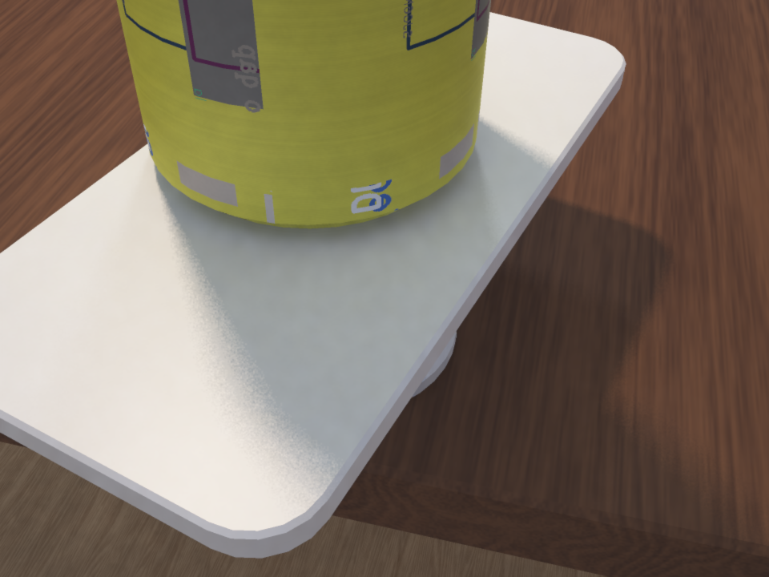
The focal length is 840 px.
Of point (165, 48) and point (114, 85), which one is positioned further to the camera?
point (114, 85)

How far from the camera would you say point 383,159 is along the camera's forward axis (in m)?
0.18

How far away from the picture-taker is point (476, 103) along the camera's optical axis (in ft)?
0.64

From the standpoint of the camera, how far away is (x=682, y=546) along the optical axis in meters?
0.21

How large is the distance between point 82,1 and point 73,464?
0.33 metres

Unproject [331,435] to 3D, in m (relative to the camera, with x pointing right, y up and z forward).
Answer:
(-0.010, -0.026, 0.151)

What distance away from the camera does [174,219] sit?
0.640 feet

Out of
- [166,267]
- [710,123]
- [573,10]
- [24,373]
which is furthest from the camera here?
[573,10]

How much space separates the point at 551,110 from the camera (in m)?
0.23

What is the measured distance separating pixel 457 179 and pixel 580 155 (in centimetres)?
12.9

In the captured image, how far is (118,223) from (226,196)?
29 mm

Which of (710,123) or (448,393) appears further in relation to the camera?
(710,123)

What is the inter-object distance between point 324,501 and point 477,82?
0.10m

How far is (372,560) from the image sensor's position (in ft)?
3.53

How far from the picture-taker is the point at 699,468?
0.719 feet

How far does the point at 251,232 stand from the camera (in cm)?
19.2

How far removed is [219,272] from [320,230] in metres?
0.03

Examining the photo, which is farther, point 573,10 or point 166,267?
point 573,10

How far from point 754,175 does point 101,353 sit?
248mm

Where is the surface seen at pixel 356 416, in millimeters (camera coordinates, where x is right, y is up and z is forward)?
(-5, -23, 155)

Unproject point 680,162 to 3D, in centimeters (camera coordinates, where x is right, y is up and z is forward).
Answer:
(11.2, 4.8, 31.9)

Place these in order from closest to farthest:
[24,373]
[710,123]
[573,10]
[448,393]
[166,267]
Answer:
[24,373]
[166,267]
[448,393]
[710,123]
[573,10]

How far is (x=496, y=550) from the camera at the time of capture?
0.755ft
